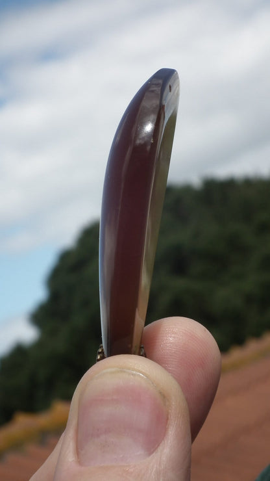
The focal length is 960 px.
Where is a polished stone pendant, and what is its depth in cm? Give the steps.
Pixel: (134, 210)
Opposite edges: (112, 355), (159, 70)
Apparent span = sqrt((159 - 112)**2 + (355 - 70)**2) = 289 px
True span ~ 4.6 cm
Depth = focal length * true span / apparent span = 960 * 4.6 / 289 = 15.3 cm
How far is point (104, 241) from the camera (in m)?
0.15
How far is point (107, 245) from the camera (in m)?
0.15
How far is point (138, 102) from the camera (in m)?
0.15
